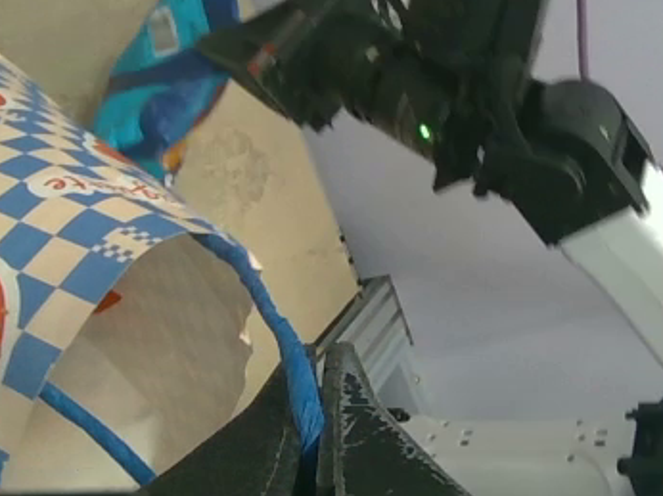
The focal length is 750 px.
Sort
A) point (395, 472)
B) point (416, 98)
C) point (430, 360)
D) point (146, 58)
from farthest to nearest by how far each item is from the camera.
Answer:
1. point (430, 360)
2. point (146, 58)
3. point (416, 98)
4. point (395, 472)

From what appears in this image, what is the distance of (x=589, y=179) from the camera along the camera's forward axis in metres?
0.370

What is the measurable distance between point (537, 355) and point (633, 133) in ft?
1.699

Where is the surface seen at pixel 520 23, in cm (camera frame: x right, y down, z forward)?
(9.2, -10.9, 35.7)

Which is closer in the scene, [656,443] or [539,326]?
[656,443]

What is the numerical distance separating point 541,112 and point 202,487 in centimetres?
33.0

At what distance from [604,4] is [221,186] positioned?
390 mm

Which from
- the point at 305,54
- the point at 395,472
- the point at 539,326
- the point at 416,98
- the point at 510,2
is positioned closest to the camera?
the point at 395,472

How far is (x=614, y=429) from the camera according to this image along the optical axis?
0.514 metres

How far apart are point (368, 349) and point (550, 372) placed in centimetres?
21.9

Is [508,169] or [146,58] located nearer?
[508,169]

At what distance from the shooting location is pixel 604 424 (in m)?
0.523

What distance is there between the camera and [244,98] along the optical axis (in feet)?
2.458

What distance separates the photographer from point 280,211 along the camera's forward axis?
77.5 centimetres

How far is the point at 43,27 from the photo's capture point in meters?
0.565

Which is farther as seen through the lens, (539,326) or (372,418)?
(539,326)

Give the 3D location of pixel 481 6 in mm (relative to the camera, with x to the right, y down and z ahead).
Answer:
(73, -117, 356)

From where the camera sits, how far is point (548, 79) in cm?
71.3

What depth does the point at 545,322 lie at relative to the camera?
847 millimetres

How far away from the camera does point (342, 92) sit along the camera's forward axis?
1.420 ft

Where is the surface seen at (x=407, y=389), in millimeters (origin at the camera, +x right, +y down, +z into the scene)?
(95, 176, 928)

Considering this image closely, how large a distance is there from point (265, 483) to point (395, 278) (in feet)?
2.762

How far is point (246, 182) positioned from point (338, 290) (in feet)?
0.597
